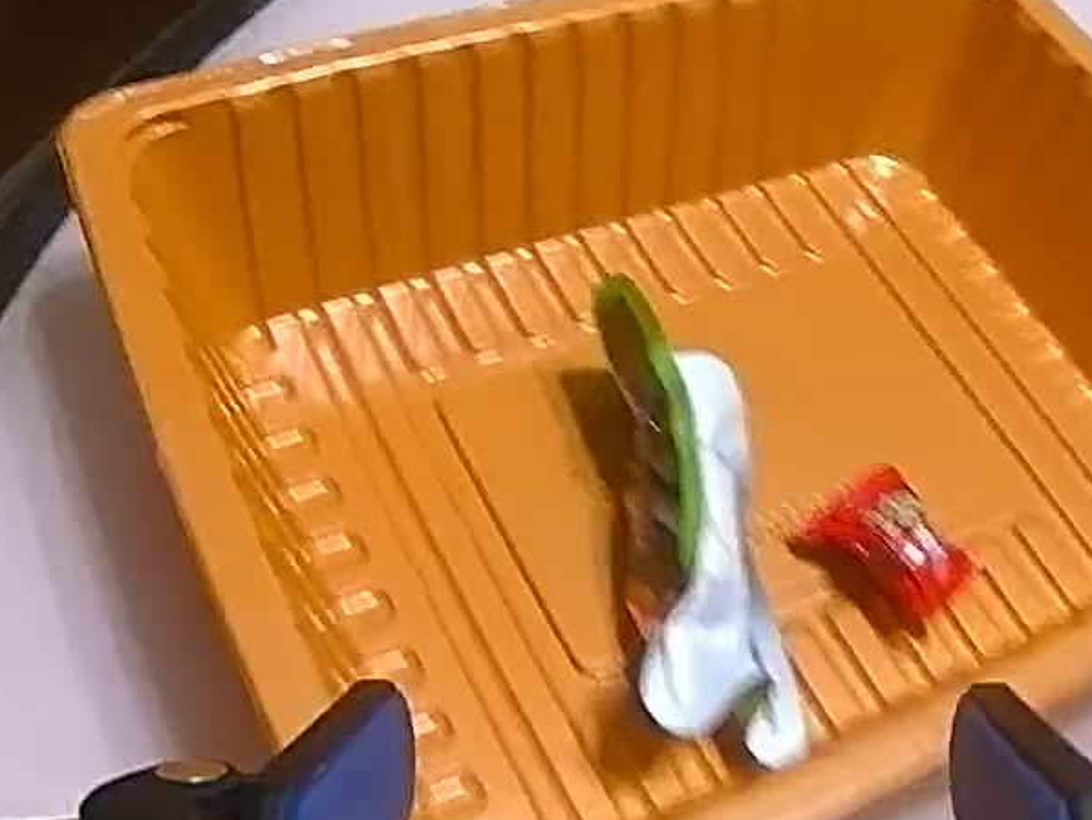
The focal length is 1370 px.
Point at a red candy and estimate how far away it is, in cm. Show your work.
Position in the image: (869, 528)
Opposite edges: (836, 499), (942, 605)
Size in pixels = √((942 - 836)² + (605 - 499)²) = 150 px
Real size ≈ 3.6 cm
Distance = focal length · real size / size in pixels = 1370 · 3.6 / 150 = 32.9 cm
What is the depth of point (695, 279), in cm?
38.0
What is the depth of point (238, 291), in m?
0.332
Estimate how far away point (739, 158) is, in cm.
39.6
